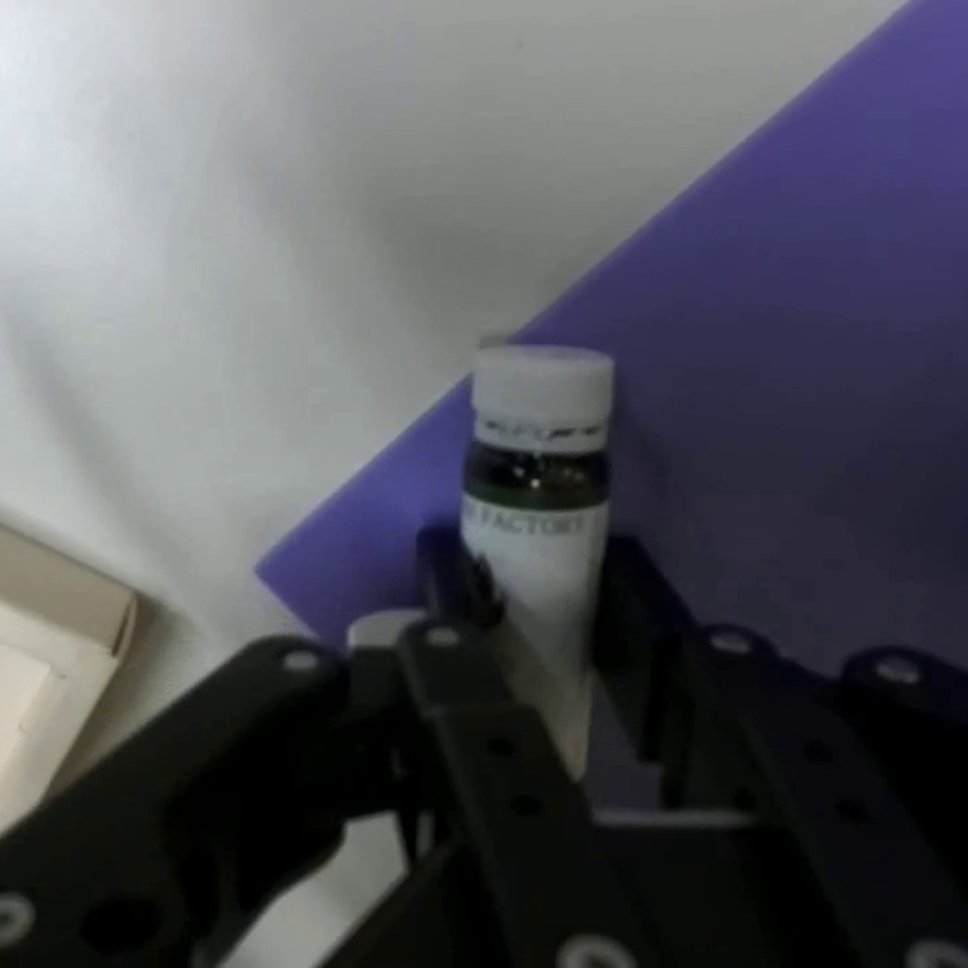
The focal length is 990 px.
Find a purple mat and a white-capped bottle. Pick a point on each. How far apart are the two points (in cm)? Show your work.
Purple mat: at (836, 335), depth ~ 17.5 cm
White-capped bottle: at (543, 543), depth ~ 14.9 cm
Offset across the image ~ 6.7 cm
Depth offset = 17.5 - 14.9 = 2.6 cm
Total distance = sqrt(offset across the image**2 + depth offset**2) = sqrt(6.7**2 + 2.6**2) = 7.2 cm
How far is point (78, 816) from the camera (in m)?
0.093
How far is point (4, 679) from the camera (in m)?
0.180
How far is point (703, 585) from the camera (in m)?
0.187
